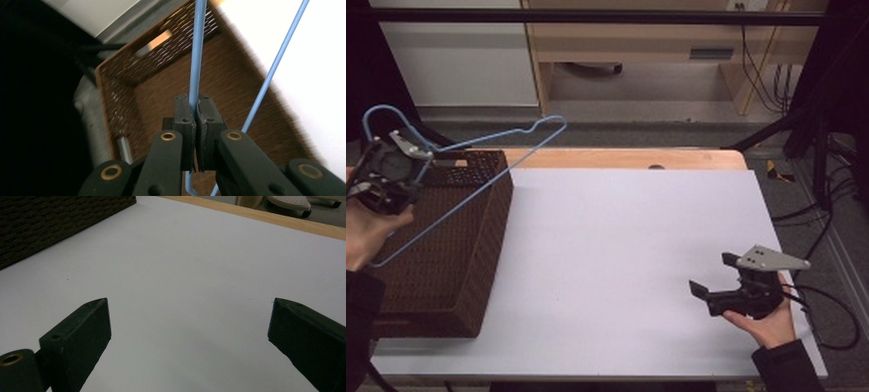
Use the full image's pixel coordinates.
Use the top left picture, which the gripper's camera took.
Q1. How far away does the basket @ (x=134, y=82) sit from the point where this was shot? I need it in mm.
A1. 436 millimetres

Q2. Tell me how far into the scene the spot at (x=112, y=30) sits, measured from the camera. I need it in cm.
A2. 145.9 centimetres

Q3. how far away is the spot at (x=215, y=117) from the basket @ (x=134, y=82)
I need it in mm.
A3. 374 millimetres

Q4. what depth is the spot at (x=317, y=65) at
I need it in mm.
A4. 292 millimetres

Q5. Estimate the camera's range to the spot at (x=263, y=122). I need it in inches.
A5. 12.1 inches

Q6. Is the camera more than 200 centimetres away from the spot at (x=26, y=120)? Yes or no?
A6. no

